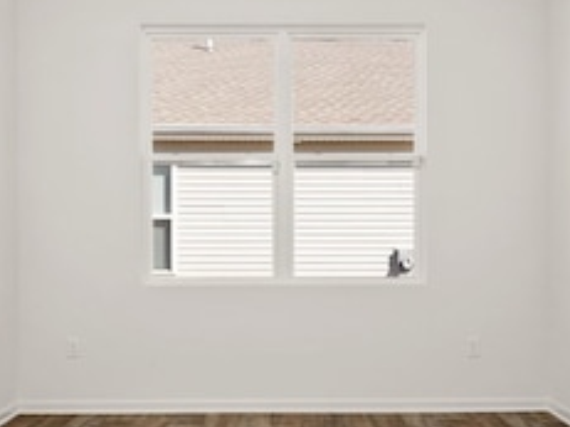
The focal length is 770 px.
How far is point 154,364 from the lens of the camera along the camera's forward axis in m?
4.90

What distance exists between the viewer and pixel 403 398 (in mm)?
4883

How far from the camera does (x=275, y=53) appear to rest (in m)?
5.10

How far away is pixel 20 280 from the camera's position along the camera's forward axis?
4906 mm

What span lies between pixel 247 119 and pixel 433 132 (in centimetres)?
121

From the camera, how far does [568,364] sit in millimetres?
4568

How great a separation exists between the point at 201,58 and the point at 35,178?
1.33 meters

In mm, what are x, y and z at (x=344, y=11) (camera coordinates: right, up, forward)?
(383, 1302, 5025)

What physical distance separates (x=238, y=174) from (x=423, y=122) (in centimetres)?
126

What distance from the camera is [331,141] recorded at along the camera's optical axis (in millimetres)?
5117

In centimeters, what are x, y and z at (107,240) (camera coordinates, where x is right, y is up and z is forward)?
(-114, -18, 493)

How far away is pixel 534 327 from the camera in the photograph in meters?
4.95

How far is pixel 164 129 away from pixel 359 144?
1293mm

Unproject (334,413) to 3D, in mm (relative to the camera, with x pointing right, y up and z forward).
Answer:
(313, -1271, 4817)

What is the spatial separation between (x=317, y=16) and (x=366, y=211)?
1306 mm

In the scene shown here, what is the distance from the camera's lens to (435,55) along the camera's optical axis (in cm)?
501

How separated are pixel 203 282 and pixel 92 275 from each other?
0.71 meters

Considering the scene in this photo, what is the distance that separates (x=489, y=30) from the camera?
502 centimetres
